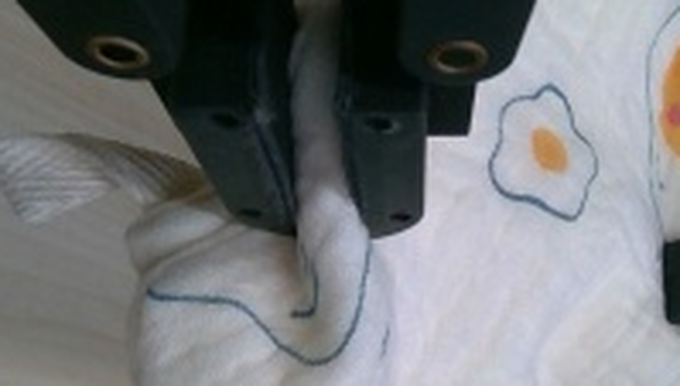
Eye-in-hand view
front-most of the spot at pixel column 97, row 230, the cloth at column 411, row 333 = cloth at column 411, row 333
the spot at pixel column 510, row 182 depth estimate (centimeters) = 13.9
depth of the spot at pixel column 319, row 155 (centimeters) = 9.6
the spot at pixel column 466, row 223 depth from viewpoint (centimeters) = 13.2
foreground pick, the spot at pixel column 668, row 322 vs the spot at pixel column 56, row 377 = spot at pixel column 668, row 322
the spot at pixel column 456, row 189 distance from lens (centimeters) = 12.8
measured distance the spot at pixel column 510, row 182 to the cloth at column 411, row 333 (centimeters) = 3.5
